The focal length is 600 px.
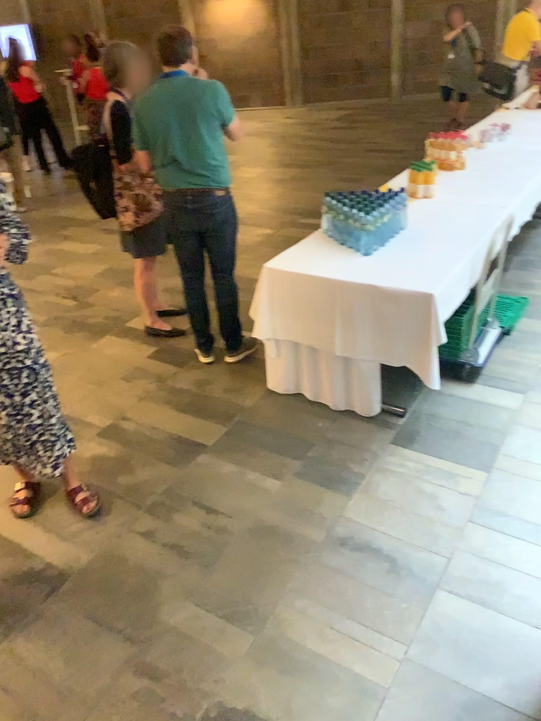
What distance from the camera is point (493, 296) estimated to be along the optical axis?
388 cm

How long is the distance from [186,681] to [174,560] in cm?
50

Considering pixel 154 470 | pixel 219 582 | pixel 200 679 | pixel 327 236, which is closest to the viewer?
pixel 200 679

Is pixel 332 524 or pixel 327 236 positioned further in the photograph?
pixel 327 236

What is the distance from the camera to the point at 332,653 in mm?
1920

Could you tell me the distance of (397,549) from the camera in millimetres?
2264

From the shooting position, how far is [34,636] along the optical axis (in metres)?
2.07

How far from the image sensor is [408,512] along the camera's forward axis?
2.42 m

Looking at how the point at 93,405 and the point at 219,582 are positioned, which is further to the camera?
the point at 93,405

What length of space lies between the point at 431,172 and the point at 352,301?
1748 millimetres

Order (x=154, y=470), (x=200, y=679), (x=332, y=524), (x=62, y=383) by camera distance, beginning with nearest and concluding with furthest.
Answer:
(x=200, y=679)
(x=332, y=524)
(x=154, y=470)
(x=62, y=383)

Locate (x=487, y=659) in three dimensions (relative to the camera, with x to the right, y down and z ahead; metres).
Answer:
(0.68, 0.95, 1.86)

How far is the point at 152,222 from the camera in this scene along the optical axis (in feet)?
10.9

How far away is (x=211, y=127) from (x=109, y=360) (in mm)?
1536

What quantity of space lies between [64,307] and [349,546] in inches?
119

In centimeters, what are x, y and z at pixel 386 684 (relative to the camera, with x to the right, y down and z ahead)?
(35, 101, 182)

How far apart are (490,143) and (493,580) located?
11.5ft

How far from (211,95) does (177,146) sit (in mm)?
325

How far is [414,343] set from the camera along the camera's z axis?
2.63 m

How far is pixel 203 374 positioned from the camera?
137 inches

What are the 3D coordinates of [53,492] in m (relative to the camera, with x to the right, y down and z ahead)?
(-0.97, 0.63, 2.70)

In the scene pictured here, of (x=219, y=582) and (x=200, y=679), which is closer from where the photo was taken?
(x=200, y=679)

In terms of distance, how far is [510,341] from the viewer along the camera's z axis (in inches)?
141
